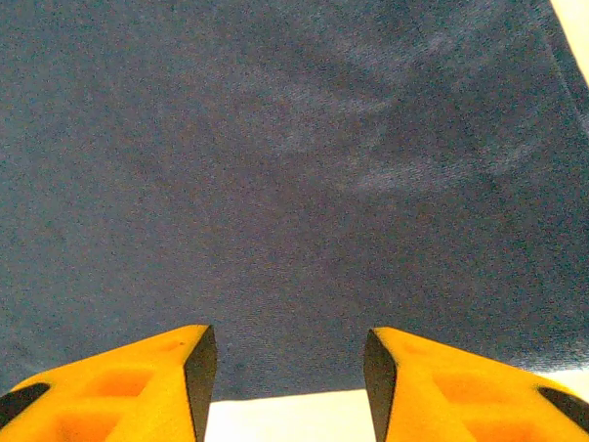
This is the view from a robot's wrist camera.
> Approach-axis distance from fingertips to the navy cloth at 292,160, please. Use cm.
I'd say 6.1 cm.
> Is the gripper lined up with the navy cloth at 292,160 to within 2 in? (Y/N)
Y.
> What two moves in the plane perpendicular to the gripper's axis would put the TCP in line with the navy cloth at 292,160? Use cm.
You'd move 0.1 cm to the right and 2.6 cm up.
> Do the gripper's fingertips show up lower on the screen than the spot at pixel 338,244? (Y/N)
Y.
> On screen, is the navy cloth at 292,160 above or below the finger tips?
In the photo, the navy cloth at 292,160 is above the finger tips.
